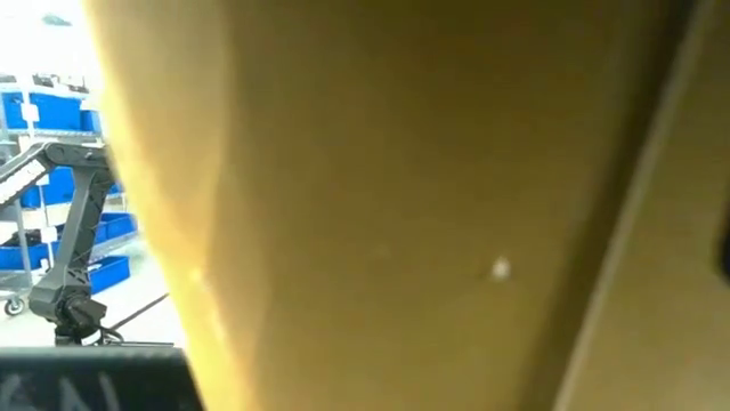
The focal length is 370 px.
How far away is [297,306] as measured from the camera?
52 mm

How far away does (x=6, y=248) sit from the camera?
172.2 centimetres

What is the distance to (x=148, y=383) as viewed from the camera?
0.114 feet

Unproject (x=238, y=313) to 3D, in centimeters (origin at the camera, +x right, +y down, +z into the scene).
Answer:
(-1.8, 1.5, 5.3)

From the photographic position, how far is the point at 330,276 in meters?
0.051

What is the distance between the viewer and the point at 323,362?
5.3 centimetres

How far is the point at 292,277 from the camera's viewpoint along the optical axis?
0.167 feet

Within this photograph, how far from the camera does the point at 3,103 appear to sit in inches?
68.75

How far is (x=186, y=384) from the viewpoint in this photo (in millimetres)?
35

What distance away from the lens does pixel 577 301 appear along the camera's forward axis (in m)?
0.050

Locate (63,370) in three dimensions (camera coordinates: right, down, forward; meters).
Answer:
(-0.029, 0.016, 0.035)

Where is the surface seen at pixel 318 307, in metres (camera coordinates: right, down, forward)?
(-0.007, 0.014, 0.051)
